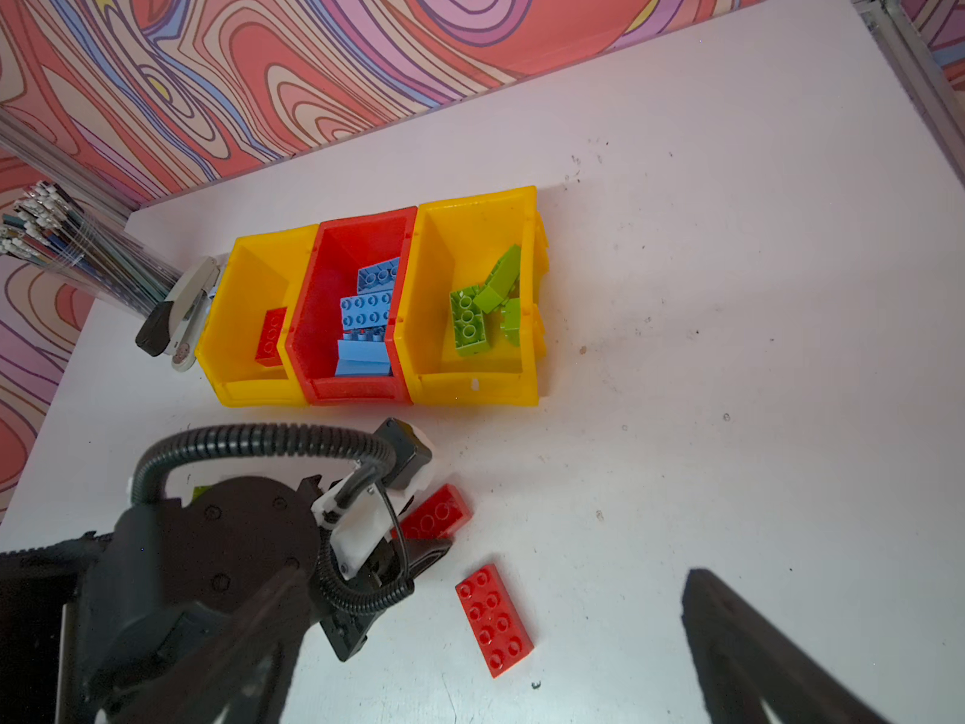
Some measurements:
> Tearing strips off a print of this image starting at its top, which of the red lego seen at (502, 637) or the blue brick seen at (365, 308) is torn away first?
The blue brick.
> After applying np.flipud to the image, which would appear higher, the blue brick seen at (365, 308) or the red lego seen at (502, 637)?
The red lego.
